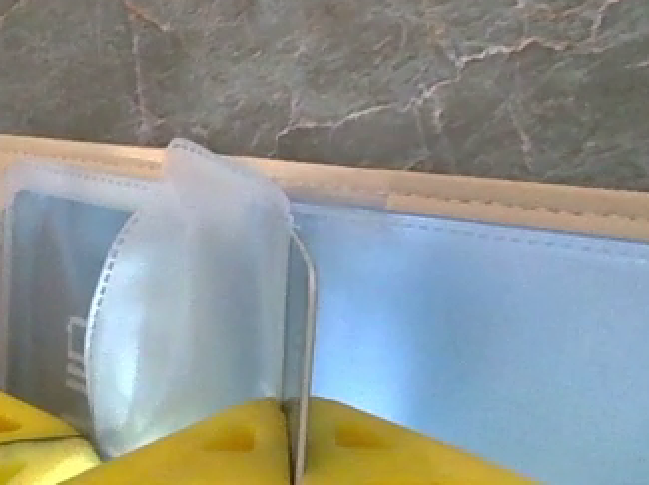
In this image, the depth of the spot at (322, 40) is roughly 12.6 cm.
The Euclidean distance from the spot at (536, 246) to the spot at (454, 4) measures 3.7 cm.
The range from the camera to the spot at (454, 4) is 11.2 cm.
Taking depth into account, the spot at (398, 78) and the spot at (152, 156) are 5.5 cm apart.
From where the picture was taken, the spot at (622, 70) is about 9.9 cm away.
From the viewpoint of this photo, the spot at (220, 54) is 13.9 cm away.
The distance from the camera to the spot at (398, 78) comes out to 11.8 cm.
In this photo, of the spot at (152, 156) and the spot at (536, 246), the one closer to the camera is the spot at (536, 246).
